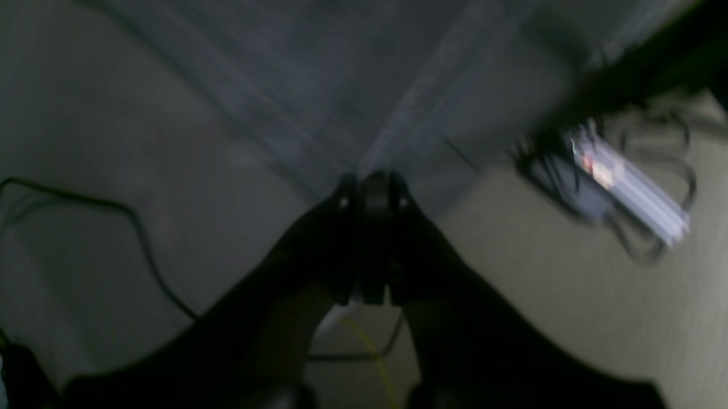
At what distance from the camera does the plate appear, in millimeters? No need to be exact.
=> I'd need a view that shows the plate, and this one doesn't.
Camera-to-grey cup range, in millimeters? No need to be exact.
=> I don't see a grey cup.
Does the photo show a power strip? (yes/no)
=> Yes.
